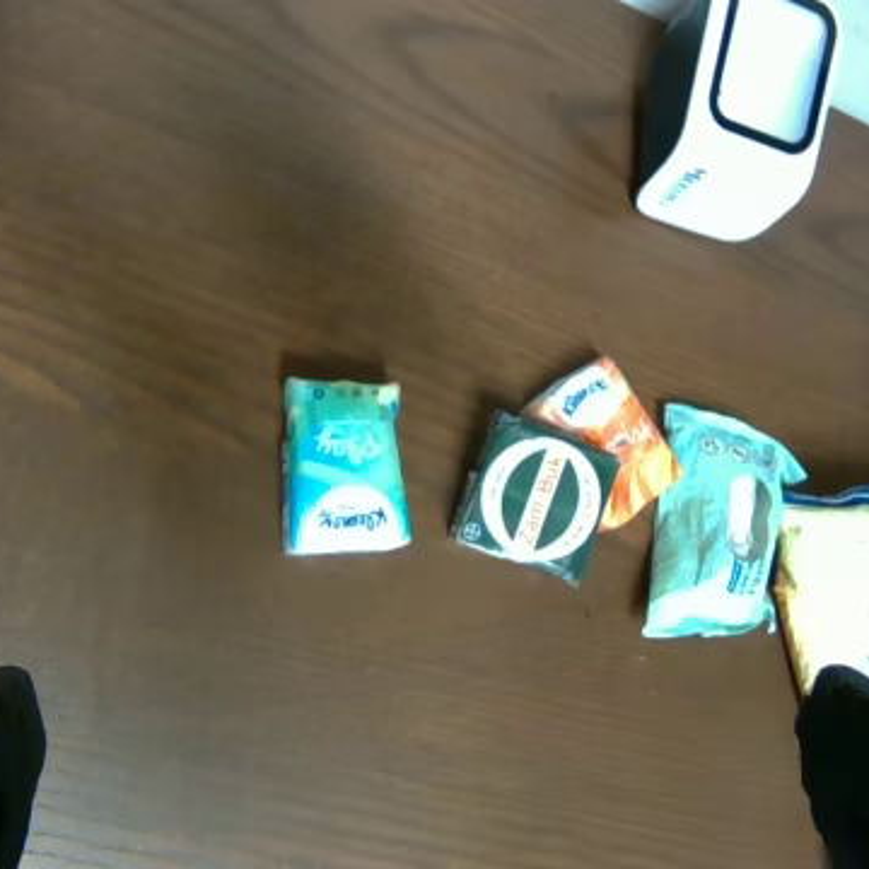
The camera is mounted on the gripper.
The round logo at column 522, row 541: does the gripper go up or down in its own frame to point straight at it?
Down
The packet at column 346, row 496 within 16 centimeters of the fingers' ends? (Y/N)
N
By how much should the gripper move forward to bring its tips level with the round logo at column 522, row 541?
22.9 centimeters
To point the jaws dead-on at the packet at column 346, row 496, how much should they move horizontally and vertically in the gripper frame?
Left: 2.9 centimeters and down: 9.6 centimeters
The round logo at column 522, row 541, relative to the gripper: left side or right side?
Right
